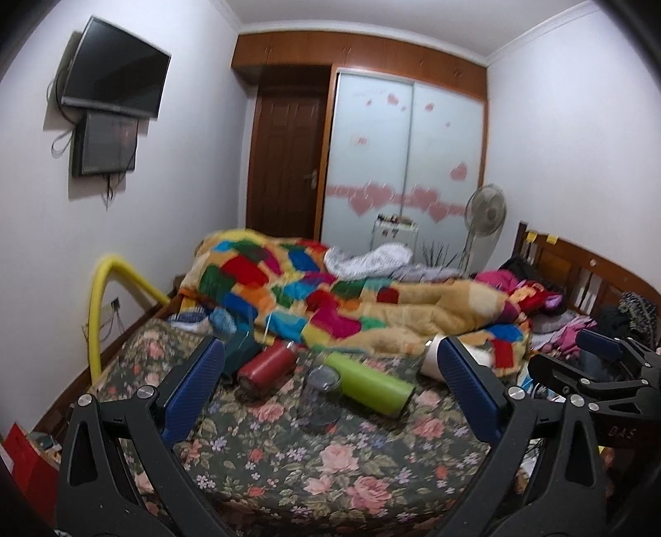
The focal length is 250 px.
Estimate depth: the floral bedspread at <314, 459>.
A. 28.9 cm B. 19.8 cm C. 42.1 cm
A
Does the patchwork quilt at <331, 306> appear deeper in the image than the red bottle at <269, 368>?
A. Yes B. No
A
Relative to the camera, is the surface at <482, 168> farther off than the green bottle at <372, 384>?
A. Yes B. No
A
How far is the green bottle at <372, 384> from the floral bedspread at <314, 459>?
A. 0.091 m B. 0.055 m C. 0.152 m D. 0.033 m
C
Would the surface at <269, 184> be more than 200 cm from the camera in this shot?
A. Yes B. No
A
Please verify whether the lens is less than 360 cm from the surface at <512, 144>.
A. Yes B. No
A
